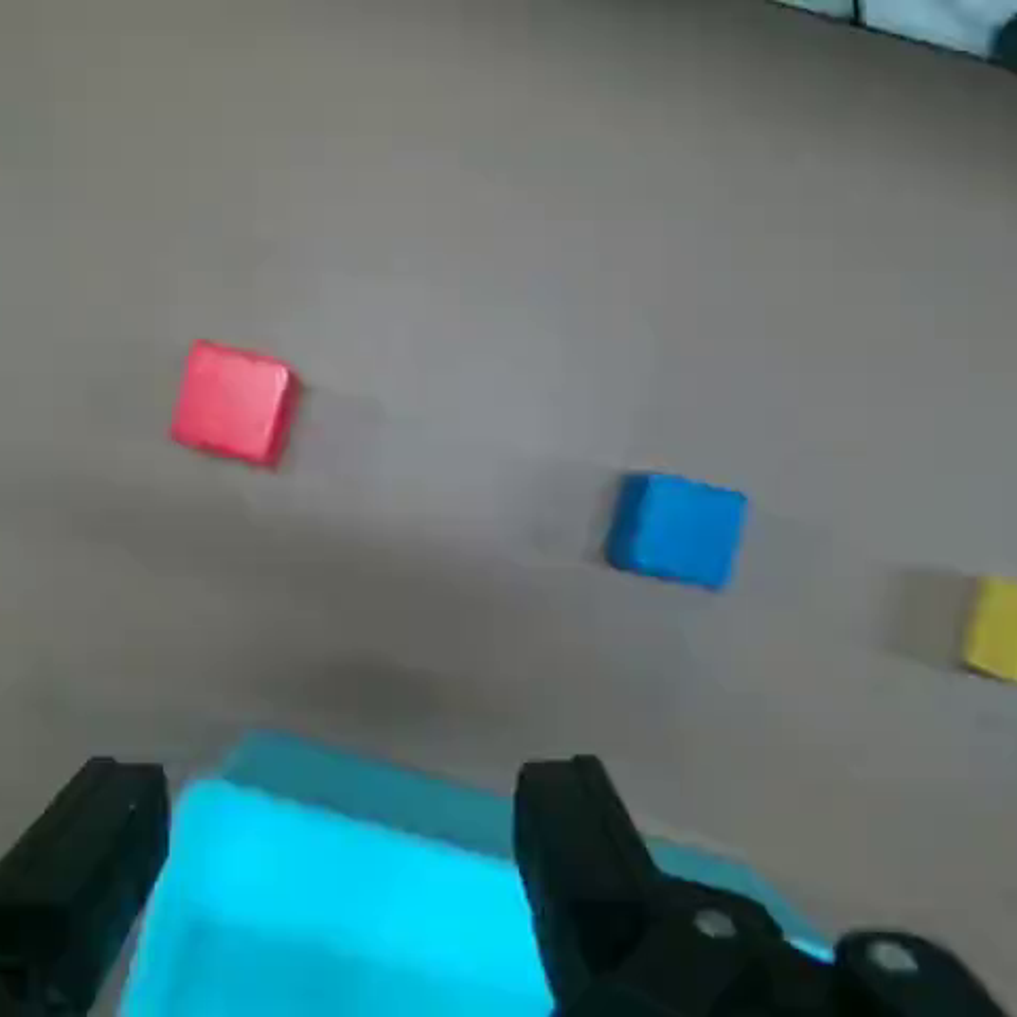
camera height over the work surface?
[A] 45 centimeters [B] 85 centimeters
[A] 45 centimeters
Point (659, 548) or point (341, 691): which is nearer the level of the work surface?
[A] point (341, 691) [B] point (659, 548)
[A] point (341, 691)
